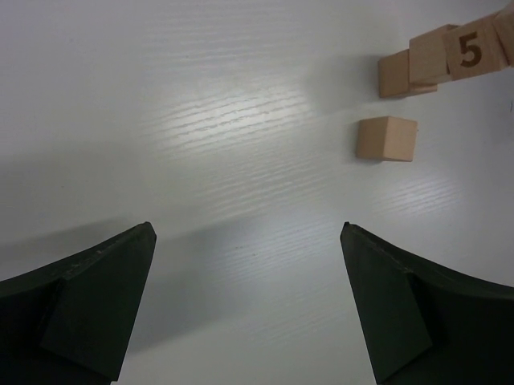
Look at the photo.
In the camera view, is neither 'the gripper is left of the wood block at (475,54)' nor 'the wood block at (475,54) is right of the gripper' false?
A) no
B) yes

B)

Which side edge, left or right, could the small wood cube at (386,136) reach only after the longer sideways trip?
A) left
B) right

A)

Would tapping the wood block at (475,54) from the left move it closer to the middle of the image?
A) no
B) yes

A)

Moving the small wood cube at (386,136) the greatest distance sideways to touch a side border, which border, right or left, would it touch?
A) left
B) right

A)

